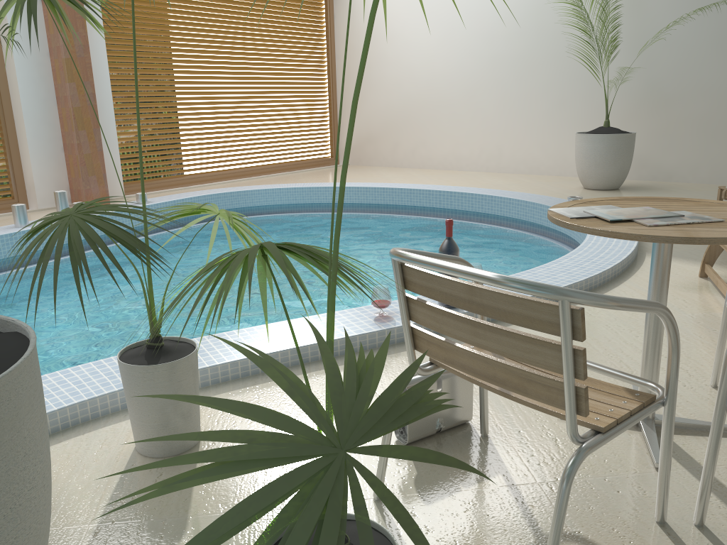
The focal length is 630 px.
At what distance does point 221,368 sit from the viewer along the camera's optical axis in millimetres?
2515

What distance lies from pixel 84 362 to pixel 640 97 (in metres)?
7.13

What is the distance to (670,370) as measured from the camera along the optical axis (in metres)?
1.50

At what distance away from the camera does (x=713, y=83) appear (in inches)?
287

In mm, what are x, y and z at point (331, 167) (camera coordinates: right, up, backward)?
(-530, 1769, -10567)

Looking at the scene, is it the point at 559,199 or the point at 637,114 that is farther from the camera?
the point at 637,114

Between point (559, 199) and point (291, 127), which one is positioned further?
point (291, 127)

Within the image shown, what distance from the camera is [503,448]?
2.01 meters

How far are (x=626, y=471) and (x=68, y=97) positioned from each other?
6700 mm

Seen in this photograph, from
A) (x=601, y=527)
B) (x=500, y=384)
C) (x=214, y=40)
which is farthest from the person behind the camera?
(x=214, y=40)

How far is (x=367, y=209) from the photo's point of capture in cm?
774

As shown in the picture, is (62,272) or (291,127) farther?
(291,127)

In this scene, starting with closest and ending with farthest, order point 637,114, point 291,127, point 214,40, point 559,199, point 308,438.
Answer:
point 308,438, point 559,199, point 637,114, point 214,40, point 291,127

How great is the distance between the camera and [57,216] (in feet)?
5.33

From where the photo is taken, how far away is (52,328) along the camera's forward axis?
3.98m

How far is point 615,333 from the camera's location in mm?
2932

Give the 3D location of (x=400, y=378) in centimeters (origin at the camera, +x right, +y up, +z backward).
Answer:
(5, -13, -78)

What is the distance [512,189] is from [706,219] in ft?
19.1

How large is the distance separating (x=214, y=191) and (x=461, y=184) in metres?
3.09

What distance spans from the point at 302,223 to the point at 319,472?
6.62m

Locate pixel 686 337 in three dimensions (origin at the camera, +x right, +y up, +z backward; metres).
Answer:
(1.47, -0.30, -2.87)

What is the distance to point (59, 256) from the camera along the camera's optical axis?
1532mm

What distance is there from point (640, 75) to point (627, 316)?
5.70 metres
